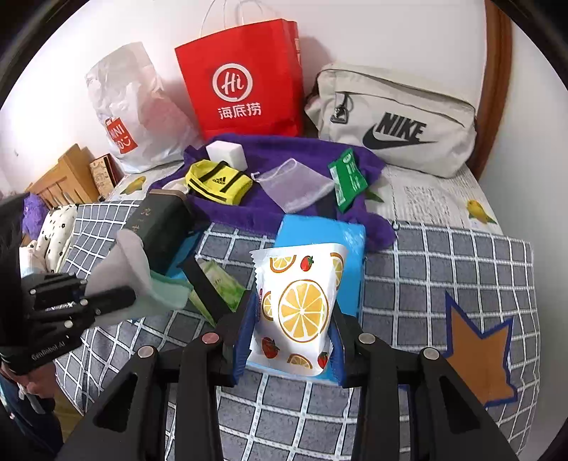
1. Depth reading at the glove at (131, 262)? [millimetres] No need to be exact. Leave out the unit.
143
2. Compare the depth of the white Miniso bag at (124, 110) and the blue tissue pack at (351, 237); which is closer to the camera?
blue tissue pack
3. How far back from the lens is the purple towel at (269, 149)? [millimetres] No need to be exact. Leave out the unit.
410
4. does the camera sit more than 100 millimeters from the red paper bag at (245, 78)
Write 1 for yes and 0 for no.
1
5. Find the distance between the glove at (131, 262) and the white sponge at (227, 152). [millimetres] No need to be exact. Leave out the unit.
259
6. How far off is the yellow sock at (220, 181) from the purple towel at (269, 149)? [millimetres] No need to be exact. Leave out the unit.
137
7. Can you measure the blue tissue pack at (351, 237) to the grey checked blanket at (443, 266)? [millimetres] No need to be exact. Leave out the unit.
144
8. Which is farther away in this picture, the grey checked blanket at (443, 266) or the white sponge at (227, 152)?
white sponge
